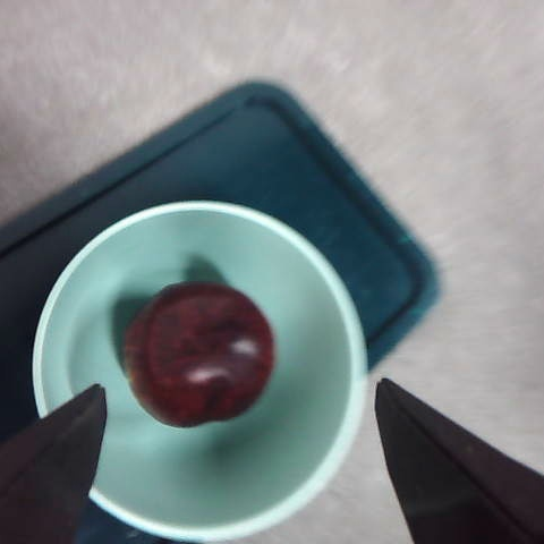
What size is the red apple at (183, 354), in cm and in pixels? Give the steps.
Real size: about 5.7 cm
Opposite edges: (125, 366), (272, 338)
Apparent size = sqrt((272 - 125)^2 + (366 - 338)^2) = 150 px
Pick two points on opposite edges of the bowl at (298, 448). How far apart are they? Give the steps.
Real size: about 12.2 cm
Opposite edges: (115, 224), (292, 512)
Apparent size = sqrt((292 - 115)^2 + (512 - 224)^2) = 338 px
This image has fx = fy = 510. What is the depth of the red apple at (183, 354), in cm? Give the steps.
Distance = focal length * real size / apparent size = 510 * 5.7 / 150 = 19.4 cm
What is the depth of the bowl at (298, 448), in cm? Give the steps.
Distance = focal length * real size / apparent size = 510 * 12.2 / 338 = 18.4 cm
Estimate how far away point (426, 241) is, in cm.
29.6
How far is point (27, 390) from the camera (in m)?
0.226
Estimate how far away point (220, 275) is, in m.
0.247
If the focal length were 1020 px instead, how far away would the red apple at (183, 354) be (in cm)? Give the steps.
Distance = focal length * real size / apparent size = 1020 * 5.7 / 150 = 38.8 cm
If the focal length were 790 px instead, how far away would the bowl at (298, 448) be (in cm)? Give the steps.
Distance = focal length * real size / apparent size = 790 * 12.2 / 338 = 28.5 cm
